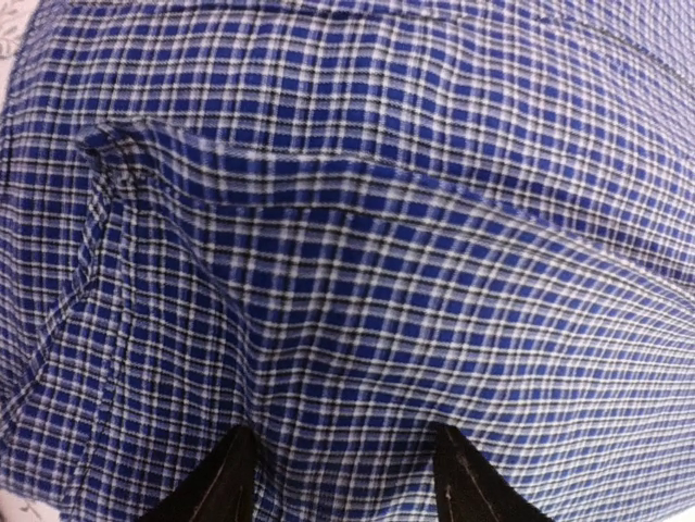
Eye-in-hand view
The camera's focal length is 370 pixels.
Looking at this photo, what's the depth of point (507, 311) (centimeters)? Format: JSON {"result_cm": 9.2}
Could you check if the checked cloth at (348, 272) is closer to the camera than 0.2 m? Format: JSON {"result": true}
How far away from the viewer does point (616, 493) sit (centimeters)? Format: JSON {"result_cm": 10.5}
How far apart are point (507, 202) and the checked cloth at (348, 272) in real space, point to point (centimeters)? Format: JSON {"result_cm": 4.6}
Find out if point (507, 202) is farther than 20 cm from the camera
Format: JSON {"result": false}
